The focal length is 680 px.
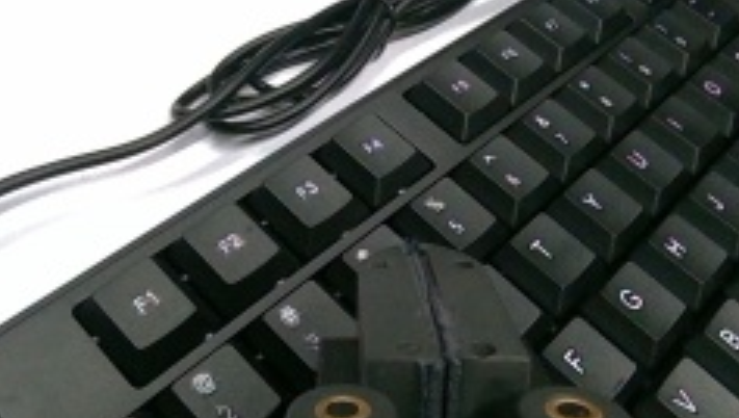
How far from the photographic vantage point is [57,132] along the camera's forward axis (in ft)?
0.531

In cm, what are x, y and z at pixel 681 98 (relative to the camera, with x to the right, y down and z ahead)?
(7.8, -2.7, 17.2)

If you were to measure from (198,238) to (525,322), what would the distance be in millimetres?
62

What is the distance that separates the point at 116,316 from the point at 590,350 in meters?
0.085

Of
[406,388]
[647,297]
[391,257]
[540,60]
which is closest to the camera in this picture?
[406,388]

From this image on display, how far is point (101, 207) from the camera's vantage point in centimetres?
15.0

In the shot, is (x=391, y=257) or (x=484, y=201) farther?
(x=484, y=201)

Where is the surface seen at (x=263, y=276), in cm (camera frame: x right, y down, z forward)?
(-1.9, 1.2, 12.3)

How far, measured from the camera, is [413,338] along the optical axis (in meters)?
0.080

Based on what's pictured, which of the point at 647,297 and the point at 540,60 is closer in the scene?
the point at 647,297

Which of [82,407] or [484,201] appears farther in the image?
[484,201]

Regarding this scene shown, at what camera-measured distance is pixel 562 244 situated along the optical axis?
0.137 m

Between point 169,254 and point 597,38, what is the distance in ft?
0.413

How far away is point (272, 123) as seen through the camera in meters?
0.165

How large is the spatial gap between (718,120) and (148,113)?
0.465ft

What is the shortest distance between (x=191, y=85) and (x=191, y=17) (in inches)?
1.10

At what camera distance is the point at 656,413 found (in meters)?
0.119

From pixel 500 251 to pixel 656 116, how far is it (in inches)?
2.35

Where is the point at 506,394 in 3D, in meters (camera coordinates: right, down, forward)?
(0.015, 0.021, 0.076)

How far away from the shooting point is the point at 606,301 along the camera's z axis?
0.430ft

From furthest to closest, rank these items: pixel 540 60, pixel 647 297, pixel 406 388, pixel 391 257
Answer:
pixel 540 60 > pixel 647 297 > pixel 391 257 > pixel 406 388

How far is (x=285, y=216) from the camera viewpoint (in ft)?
0.430

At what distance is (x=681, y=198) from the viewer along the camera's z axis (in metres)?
0.157
